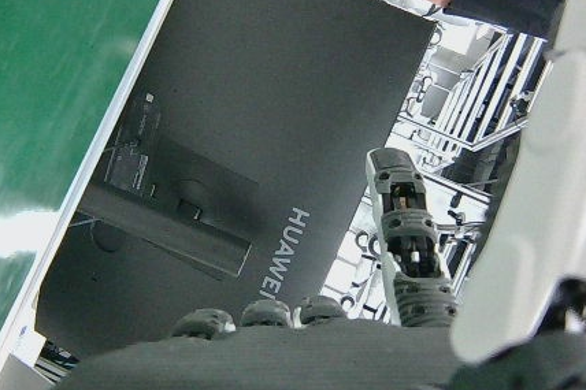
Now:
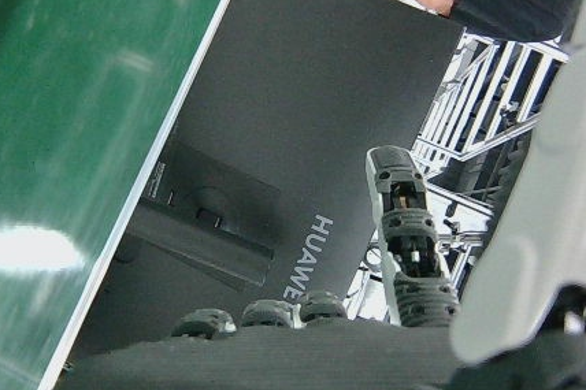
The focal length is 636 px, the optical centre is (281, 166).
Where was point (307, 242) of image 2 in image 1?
[284, 234]
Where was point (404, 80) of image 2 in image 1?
[379, 75]
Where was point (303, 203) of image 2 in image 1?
[280, 195]
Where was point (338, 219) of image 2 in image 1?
[315, 212]
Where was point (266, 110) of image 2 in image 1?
[244, 104]
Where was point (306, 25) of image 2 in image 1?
[282, 20]
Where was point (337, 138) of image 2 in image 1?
[313, 133]
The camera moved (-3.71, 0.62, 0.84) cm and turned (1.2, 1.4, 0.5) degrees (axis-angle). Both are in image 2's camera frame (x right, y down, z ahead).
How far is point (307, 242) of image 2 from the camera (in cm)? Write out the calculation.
Match in image 1: (284, 234)
Lens distortion: small
Corrected for the turn = (284, 234) rotated by (-1.2, -1.4, -0.5) degrees = (269, 248)
Shift in x = 269 − 307 = -38 px
Pixels from centre = 269 − 281 = -12 px
Depth = (focal length × move right − pixels from centre × move ahead) ÷ shift = (636 × (-3.71) − (-12) × 0.84) ÷ (-38) = (-2359.56 − (-10.08)) ÷ (-38) = -2349.48 ÷ (-38) = 61.8 cm
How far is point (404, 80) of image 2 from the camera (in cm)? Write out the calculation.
Match in image 1: (379, 75)
Lens distortion: small
Corrected for the turn = (379, 75) rotated by (-1.2, -1.4, -0.5) degrees = (362, 88)
Shift in x = 362 − 404 = -42 px
Pixels from centre = 362 − 281 = 81 px
Depth = (focal length × move right − pixels from centre × move ahead) ÷ shift = (636 × (-3.71) − 81 × 0.84) ÷ (-42) = (-2359.56 − 68.04) ÷ (-42) = -2427.6 ÷ (-42) = 57.8 cm
